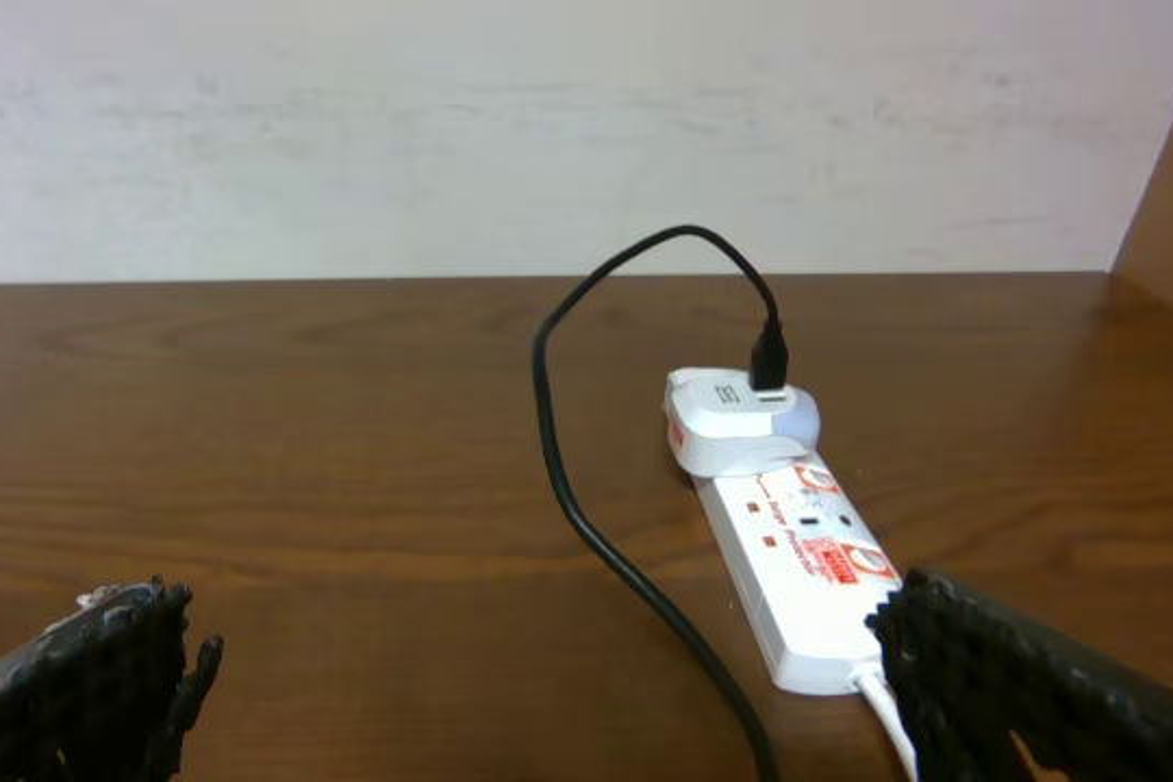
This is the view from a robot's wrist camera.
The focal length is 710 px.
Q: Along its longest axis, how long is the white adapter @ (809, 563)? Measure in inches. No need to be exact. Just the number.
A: 6
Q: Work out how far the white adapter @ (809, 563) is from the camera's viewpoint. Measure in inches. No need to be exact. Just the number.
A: 12
